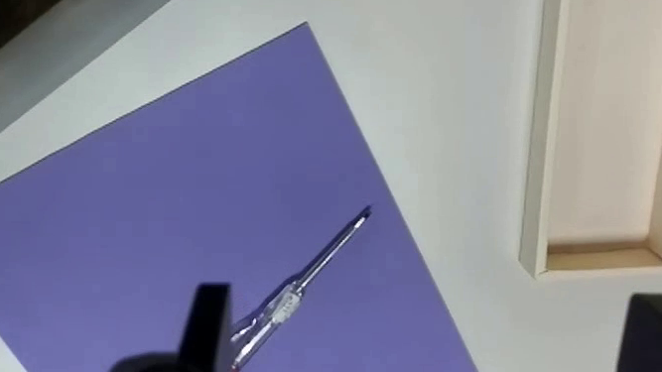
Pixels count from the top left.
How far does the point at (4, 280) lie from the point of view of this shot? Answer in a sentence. The point at (4, 280) appears at a camera distance of 434 millimetres.
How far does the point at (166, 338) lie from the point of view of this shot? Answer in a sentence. The point at (166, 338) appears at a camera distance of 461 millimetres.
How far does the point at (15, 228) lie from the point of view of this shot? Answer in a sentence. The point at (15, 228) appears at a camera distance of 427 millimetres.
